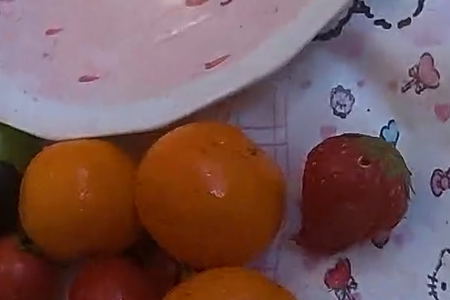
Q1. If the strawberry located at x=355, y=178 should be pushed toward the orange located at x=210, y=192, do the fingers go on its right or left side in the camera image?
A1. Right.

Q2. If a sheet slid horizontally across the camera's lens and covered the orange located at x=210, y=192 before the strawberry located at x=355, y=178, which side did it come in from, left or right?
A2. Left.

